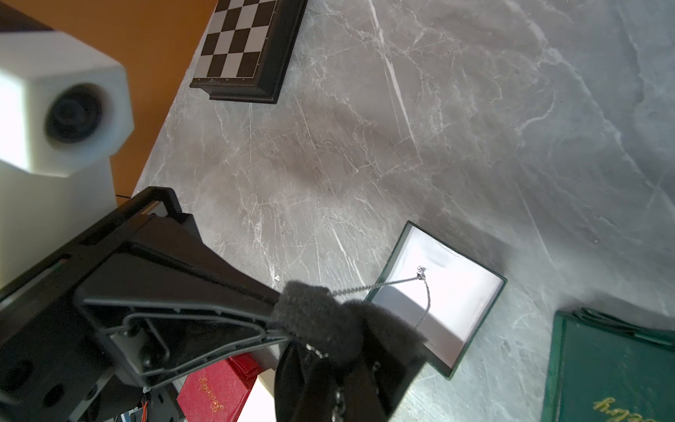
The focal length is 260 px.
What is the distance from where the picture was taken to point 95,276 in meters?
0.098

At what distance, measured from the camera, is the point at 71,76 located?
0.074m

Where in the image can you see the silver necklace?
[393, 281]

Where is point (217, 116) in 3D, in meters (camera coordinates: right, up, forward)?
(-0.197, 0.146, 0.422)

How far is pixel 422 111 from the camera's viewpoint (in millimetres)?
263

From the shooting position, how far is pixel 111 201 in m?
0.128

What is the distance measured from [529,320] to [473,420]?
8.5 centimetres

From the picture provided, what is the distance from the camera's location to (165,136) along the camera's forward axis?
1.604 feet

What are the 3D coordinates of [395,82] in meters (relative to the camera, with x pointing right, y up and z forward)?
(0.064, 0.134, 0.283)

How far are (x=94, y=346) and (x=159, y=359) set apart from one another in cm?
2.6

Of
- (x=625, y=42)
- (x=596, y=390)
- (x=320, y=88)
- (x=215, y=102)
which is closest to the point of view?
(x=596, y=390)

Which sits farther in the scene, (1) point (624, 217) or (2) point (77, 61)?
(1) point (624, 217)

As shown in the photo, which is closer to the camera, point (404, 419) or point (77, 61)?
point (77, 61)

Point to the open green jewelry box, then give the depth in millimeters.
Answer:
[462,292], 222 millimeters

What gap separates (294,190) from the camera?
324mm

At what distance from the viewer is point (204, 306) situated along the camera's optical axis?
10.5 cm

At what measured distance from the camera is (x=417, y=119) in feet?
0.868

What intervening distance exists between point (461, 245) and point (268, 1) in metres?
0.383

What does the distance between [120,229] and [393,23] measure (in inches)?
12.69
